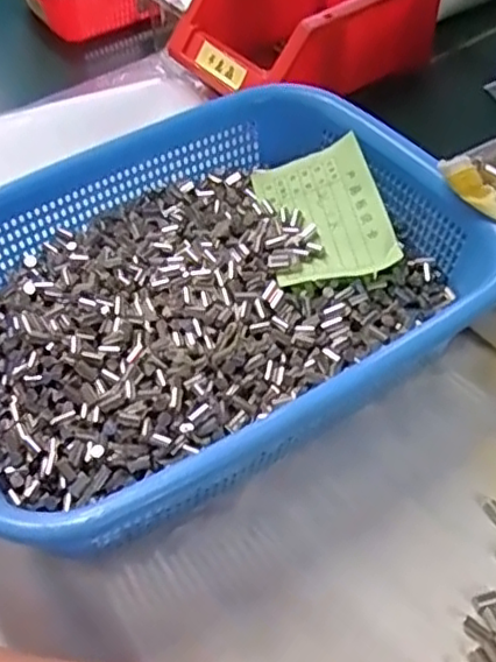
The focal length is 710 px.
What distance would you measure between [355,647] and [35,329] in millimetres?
205

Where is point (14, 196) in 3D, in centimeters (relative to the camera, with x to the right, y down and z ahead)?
(-12.9, -7.4, 38.2)

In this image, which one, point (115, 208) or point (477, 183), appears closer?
point (477, 183)

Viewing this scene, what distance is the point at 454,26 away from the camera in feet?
1.972

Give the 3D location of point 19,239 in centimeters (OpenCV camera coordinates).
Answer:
(-12.9, -5.2, 39.1)

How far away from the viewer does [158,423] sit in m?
0.317

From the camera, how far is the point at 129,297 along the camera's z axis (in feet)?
1.190

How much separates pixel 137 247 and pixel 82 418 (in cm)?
11.3

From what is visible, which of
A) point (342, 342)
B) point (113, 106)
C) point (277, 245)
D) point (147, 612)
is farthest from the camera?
point (113, 106)

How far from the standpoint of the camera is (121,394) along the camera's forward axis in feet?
1.079

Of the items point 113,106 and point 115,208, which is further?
point 113,106

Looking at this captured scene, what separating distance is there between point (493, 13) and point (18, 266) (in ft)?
1.505

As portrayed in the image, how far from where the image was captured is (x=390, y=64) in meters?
0.534

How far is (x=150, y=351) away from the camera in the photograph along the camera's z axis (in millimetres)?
344

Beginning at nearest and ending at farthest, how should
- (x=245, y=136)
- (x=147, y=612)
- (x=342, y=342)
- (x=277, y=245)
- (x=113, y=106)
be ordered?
(x=147, y=612)
(x=342, y=342)
(x=277, y=245)
(x=245, y=136)
(x=113, y=106)

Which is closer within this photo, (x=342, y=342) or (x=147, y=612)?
(x=147, y=612)

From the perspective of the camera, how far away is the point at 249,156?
45.2cm

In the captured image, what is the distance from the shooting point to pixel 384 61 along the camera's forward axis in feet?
1.740

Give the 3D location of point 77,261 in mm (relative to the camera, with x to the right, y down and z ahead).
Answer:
(-92, -37, 379)

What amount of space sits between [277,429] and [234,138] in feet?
0.724

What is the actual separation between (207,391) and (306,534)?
0.079m

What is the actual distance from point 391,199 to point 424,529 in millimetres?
183

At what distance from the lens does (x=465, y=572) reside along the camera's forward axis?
0.320 m
